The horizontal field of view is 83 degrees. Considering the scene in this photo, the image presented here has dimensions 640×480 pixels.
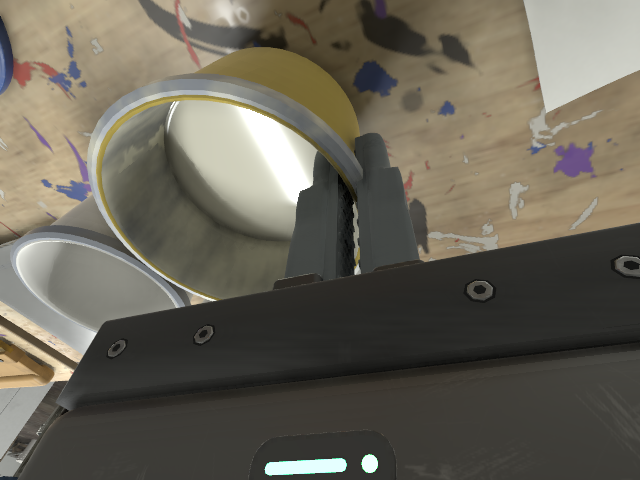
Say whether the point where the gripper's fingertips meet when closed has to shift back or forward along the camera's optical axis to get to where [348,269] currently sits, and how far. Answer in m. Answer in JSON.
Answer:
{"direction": "back", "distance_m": 0.043}

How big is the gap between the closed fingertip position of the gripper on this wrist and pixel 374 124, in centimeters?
7.5

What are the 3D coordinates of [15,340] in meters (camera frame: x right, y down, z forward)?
(-0.437, 0.144, 0.518)

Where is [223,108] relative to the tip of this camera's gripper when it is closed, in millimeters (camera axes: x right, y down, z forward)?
(-54, -22, 3)

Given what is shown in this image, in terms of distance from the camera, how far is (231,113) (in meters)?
0.152

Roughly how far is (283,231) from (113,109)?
0.330ft

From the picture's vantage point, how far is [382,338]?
5.7 cm

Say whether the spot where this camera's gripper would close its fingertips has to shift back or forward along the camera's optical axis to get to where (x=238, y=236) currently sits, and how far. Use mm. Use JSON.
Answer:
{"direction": "forward", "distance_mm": 50}

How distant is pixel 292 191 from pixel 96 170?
0.081 metres

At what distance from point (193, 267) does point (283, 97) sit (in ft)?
0.339

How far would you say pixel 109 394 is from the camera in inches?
2.61

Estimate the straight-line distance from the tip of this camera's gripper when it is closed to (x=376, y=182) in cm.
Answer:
4.0

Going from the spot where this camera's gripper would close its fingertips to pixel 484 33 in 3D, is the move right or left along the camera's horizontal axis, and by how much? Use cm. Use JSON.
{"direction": "right", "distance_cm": 6.5}

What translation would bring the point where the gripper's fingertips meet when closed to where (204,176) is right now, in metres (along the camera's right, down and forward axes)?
(-0.071, 0.001, 0.029)

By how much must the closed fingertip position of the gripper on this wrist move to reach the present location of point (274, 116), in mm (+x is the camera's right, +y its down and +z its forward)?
(-27, -3, -43)

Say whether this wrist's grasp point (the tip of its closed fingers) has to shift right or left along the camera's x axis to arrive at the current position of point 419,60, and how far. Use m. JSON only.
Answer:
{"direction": "right", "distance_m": 0.037}

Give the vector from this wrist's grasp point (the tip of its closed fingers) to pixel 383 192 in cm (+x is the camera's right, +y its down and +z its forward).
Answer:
(0.5, 1.9, -4.2)

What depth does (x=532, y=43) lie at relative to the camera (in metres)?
0.172

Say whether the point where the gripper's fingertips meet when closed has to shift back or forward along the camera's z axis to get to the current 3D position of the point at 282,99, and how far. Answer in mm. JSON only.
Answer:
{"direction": "back", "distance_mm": 43}

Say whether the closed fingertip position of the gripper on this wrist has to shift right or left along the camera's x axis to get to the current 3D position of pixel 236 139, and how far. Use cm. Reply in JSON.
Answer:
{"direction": "left", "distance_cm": 5.1}
